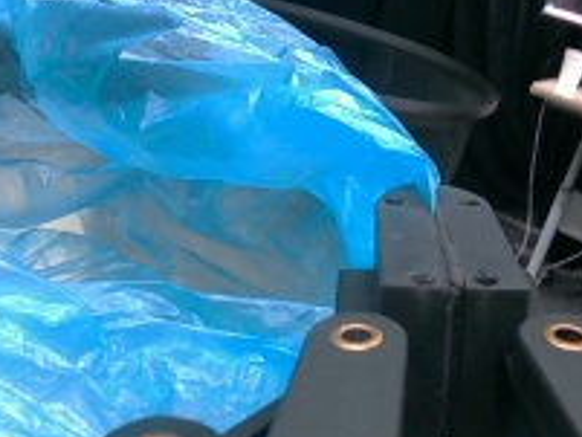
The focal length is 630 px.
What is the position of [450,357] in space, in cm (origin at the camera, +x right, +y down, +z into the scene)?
(2.1, 1.8, 8.1)

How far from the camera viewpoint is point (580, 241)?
2154mm

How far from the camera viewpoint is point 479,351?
80mm

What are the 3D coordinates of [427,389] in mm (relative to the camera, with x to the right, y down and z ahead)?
(18, 22, 81)

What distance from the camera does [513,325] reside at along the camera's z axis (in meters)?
0.08

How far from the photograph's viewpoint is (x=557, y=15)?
182.8 centimetres

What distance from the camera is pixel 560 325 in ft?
0.23

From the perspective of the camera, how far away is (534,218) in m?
2.24

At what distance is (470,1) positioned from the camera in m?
2.22

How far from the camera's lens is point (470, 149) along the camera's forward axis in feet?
7.83

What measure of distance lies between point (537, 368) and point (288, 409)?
0.086ft

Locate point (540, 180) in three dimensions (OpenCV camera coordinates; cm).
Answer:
(89.6, -13.4, 217.0)

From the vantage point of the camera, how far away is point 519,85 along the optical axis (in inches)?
87.33

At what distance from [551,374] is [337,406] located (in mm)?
22
